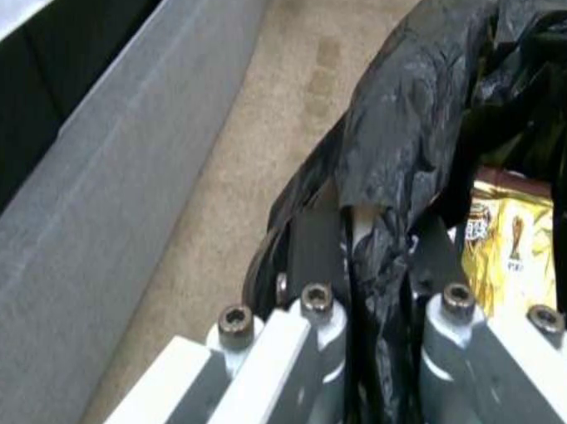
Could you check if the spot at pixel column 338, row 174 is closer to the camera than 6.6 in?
yes

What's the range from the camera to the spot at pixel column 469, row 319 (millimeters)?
The camera is 87 mm from the spot at pixel column 469, row 319.

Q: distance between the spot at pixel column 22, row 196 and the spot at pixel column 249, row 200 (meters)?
That's roughly 0.289 m.

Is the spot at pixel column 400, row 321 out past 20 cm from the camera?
no

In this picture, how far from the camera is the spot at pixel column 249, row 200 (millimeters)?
Estimated at 590 mm.

